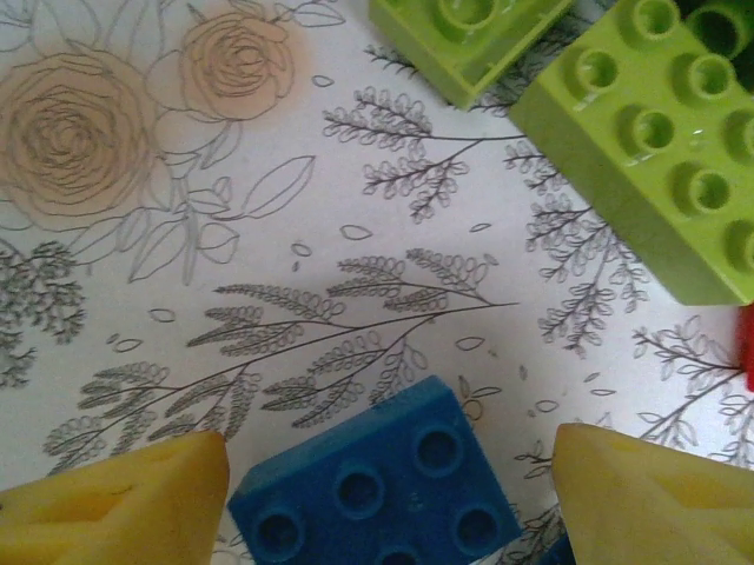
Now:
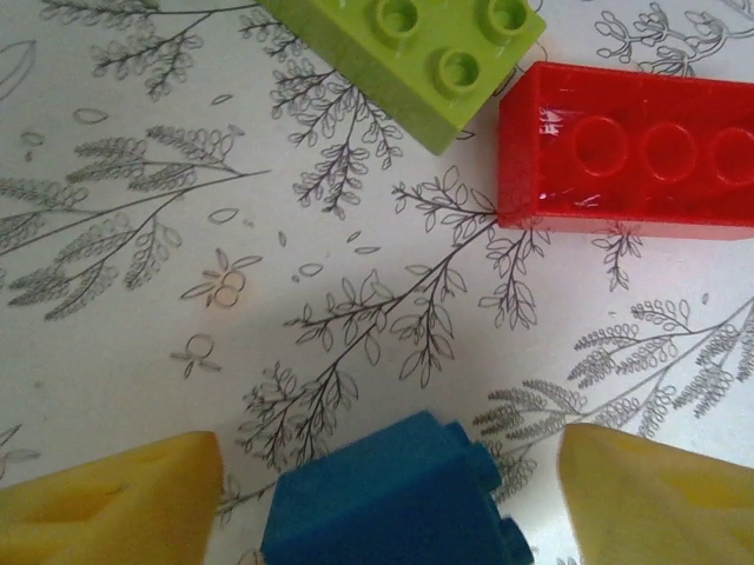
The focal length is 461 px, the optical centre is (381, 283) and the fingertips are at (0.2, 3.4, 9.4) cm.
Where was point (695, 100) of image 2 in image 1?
out of view
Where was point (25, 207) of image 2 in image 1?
[286, 316]
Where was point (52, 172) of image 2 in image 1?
[315, 284]
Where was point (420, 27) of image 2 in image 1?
[731, 204]
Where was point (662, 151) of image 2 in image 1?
out of view
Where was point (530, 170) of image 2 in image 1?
out of view
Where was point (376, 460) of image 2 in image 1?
out of view
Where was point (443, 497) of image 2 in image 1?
out of view
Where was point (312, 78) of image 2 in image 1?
[568, 214]
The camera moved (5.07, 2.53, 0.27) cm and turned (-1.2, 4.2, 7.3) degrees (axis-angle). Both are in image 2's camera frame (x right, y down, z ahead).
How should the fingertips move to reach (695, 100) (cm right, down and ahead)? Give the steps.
In image 1: out of view, so can't triangulate
Depth by eye ~ 9.8 cm
Right of the camera = (x - centre x) * depth / focal length = (695 - 381) * 9.8 / 461 = 6.7 cm
Down from the camera = (y - centre y) * depth / focal length = (100 - 283) * 9.8 / 461 = -3.9 cm
From the fingertips = (right, down, depth) - fingertips = (6.7, -3.9, 9.8) - (0.2, 3.4, 9.4) = (6.5, -7.3, 0.4) cm
If I closed now, would that point be between the fingertips? no
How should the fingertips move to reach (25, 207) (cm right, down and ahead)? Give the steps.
In image 1: (286, 316)
Lens distortion: small
Without the rotation = (286, 316) rotated by (1.2, -4.2, -7.3) degrees = (255, 321)
Shift in x = 255 - 25 = 230 px
Pixels from centre = 255 - 381 = -126 px
Depth = (focal length * move right - pixels from centre * move ahead) / shift = (461 * 5.07 - (-126) * 0.27) / 230 = (2337.27 - (-34.02)) / 230 = 2371.29 / 230 = 10.3 cm
Right of the camera = (x - centre x) * depth / focal length = (25 - 381) * 10.3 / 461 = -8.0 cm
Down from the camera = (y - centre y) * depth / focal length = (207 - 283) * 10.3 / 461 = -1.7 cm
From the fingertips = (right, down, depth) - fingertips = (-8.0, -1.7, 10.3) - (0.2, 3.4, 9.4) = (-8.2, -5.1, 0.9) cm
If I closed now, would that point be between the fingertips? no
